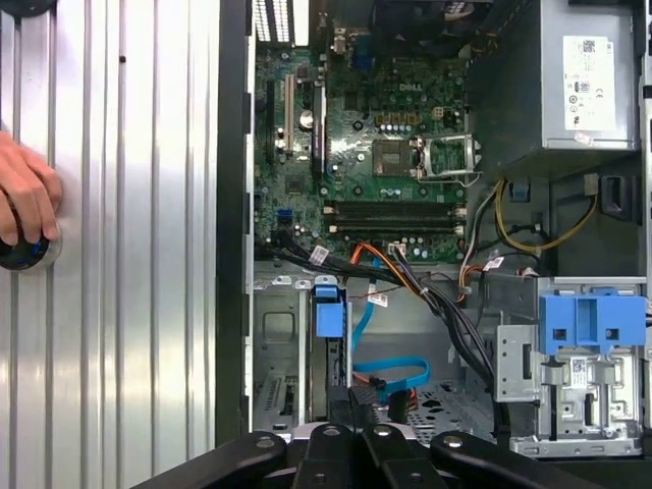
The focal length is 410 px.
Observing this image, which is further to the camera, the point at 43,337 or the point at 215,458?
the point at 43,337

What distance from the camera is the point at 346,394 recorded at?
160 millimetres

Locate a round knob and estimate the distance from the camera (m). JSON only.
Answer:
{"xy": [19, 252], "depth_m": 0.421}

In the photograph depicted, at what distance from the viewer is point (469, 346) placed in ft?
1.167

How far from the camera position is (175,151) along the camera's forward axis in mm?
472

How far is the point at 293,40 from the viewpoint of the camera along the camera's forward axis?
0.446m

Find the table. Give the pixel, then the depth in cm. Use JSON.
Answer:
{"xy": [133, 256], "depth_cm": 46.6}

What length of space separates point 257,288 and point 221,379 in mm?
71

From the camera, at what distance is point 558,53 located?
1.078 feet

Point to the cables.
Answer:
(437, 307)

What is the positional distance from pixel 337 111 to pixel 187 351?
0.326 metres

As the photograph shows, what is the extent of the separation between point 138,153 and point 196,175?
0.073m

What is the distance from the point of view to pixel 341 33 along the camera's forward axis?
0.428 metres

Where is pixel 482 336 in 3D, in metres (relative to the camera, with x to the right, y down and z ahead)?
(0.160, 0.087, 0.407)

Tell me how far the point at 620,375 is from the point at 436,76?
354 mm

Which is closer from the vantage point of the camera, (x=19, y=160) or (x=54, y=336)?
(x=19, y=160)

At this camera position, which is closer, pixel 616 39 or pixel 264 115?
pixel 616 39

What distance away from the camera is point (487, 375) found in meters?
0.348

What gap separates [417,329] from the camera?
1.572 feet

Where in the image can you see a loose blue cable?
[393,368]

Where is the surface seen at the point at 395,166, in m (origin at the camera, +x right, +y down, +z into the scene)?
(0.082, -0.096, 0.462)
